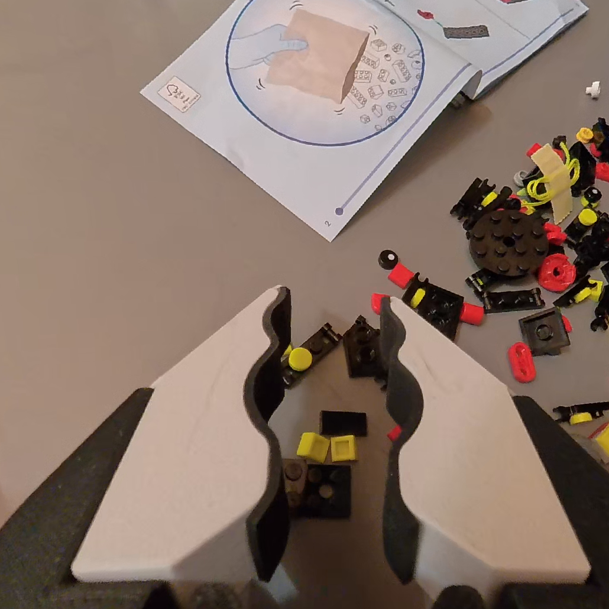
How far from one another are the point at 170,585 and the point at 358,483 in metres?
0.101

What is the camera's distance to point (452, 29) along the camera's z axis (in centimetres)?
26.2

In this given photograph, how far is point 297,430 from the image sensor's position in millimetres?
158

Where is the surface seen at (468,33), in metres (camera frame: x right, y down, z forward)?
(0.090, -0.144, 0.264)

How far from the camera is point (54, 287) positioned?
0.553ft

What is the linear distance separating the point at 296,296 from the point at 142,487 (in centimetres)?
11.3

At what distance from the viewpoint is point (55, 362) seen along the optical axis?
15.7 centimetres

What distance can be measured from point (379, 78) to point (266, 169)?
63 millimetres

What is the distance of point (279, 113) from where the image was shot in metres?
0.207

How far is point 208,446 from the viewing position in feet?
0.268

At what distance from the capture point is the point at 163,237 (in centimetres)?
18.3

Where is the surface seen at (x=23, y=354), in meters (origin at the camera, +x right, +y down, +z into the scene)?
(-0.087, 0.017, 0.157)

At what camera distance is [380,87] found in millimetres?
209

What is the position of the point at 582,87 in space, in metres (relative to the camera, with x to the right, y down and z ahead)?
(0.157, -0.120, 0.266)

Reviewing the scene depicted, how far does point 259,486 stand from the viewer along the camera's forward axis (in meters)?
0.073
